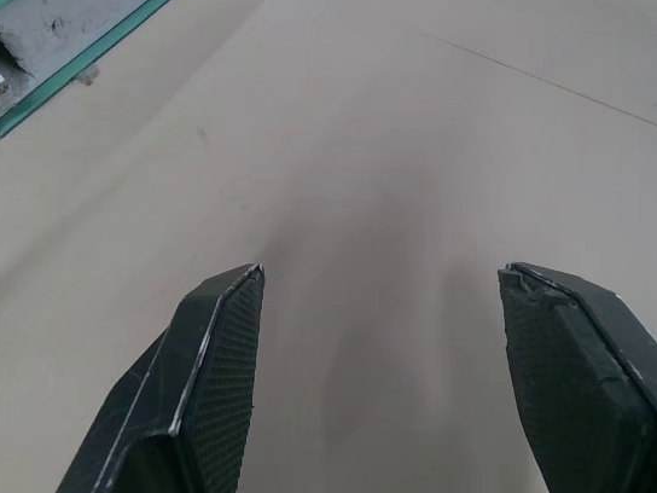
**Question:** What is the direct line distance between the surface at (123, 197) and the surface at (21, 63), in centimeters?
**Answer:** 5.5 cm

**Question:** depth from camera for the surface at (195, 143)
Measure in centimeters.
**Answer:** 15.1 cm

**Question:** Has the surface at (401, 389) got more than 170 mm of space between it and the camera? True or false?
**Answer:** false

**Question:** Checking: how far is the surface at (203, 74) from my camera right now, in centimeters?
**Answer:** 17.2 cm

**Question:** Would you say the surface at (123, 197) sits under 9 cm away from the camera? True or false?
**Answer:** false

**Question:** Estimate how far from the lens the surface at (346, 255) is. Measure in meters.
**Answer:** 0.133 m

